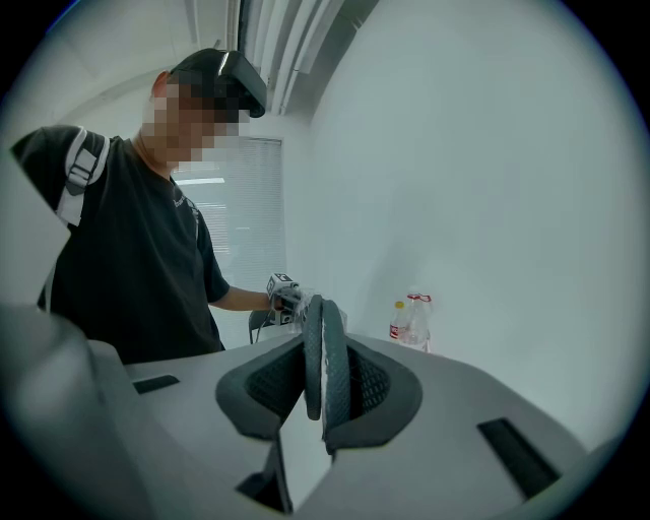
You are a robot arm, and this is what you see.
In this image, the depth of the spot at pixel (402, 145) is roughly 0.432 m.
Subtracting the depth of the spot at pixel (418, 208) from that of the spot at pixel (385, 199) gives 0.131 m.
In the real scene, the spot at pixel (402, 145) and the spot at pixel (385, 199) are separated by 0.208 m, point to point.
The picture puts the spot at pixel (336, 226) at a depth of 0.917 m.
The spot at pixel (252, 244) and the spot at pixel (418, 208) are 1.270 m apart.
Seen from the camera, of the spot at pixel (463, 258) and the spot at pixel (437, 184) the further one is the spot at pixel (437, 184).
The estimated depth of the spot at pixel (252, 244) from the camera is 1.283 m.
